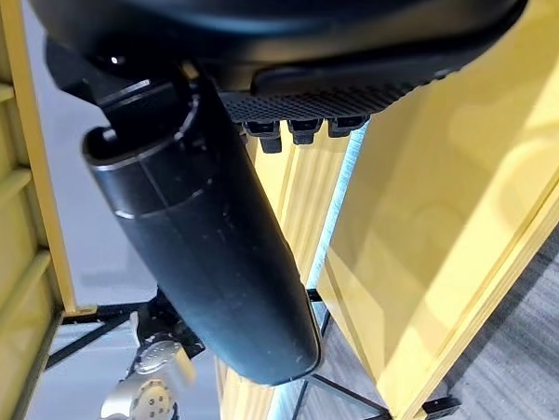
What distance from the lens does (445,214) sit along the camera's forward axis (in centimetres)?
45.5

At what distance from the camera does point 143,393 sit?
0.283m

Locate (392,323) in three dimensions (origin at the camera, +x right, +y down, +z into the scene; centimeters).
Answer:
(22.4, 22.4, 55.0)

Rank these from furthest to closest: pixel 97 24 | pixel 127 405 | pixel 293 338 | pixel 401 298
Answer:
pixel 401 298 → pixel 127 405 → pixel 293 338 → pixel 97 24

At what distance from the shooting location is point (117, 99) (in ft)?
0.149

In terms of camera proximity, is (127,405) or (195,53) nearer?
(195,53)

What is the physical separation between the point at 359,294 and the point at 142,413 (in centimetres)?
50.2

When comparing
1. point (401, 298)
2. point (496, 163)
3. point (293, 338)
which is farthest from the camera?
point (401, 298)

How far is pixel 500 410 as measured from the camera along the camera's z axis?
1.830ft

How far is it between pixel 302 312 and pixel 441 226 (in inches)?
18.44

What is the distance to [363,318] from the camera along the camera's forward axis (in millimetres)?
634

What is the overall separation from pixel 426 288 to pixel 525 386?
29.5cm

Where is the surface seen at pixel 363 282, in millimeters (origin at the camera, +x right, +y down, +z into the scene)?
(193, 167, 642)

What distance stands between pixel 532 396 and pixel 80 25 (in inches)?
30.63

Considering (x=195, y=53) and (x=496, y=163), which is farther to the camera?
(x=496, y=163)

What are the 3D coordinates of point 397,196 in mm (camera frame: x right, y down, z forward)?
(230, -25, 553)

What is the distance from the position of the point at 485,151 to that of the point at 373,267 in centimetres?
30.7

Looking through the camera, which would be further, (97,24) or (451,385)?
(451,385)

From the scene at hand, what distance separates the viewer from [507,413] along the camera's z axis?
545mm

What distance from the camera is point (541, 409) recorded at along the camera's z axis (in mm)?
490

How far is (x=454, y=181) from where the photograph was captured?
17.46 inches

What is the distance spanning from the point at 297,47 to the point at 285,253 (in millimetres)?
39

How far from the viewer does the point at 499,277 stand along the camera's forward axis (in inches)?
14.51
